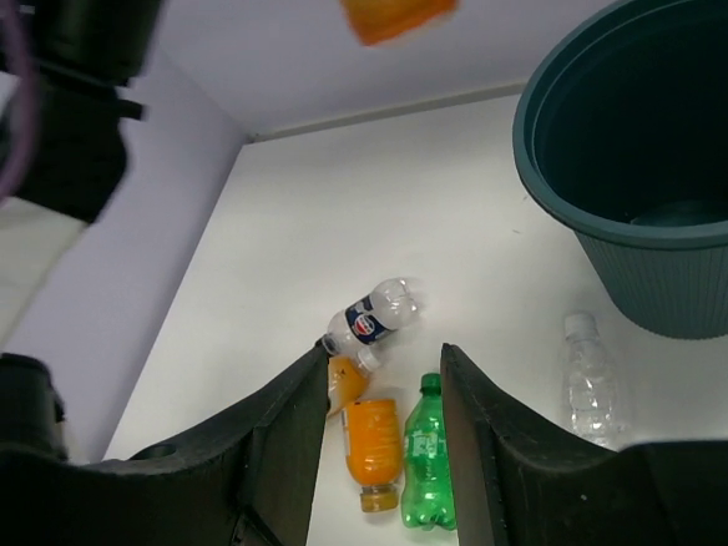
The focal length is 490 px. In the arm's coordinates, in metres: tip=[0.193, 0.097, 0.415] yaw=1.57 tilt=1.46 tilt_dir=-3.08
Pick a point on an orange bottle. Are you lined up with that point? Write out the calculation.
Orange bottle: at (380, 15)
Where the gripper would land if it went straight down: (602, 519)
Error right in the picture ≈ -0.005 m
Error up in the picture ≈ 0.196 m
Picture right, in the arm's axes = (cos(yaw), sin(yaw)) = (cos(1.57), sin(1.57)) = (0.001, 1.000)
Picture up, in the arm's axes = (-sin(yaw), cos(yaw)) = (-1.000, 0.001)
Move = error right × picture right + error up × picture up = -0.005 × (0.001, 1.000) + 0.196 × (-1.000, 0.001) = (-0.196, -0.005) m
Target = tip + move = (0.193, 0.097) + (-0.196, -0.005) = (-0.003, 0.092) m
Distance to move = √((-0.196)² + (-0.005)²) = 0.196 m
Lined up (within 0.02 m)? 0.196 ≥ 0.02, so no
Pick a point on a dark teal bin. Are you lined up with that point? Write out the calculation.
Dark teal bin: at (655, 132)
Where the gripper would land if it went straight down: (602, 519)
Error right in the picture ≈ 0.134 m
Error up in the picture ≈ 0.304 m
Picture right, in the arm's axes = (cos(yaw), sin(yaw)) = (cos(1.57), sin(1.57)) = (0.001, 1.000)
Picture up, in the arm's axes = (-sin(yaw), cos(yaw)) = (-1.000, 0.001)
Move = error right × picture right + error up × picture up = 0.134 × (0.001, 1.000) + 0.304 × (-1.000, 0.001) = (-0.304, 0.134) m
Target = tip + move = (0.193, 0.097) + (-0.304, 0.134) = (-0.111, 0.231) m
Distance to move = √((-0.304)² + 0.134²) = 0.332 m
Lined up (within 0.02 m)? 0.332 ≥ 0.02, so no
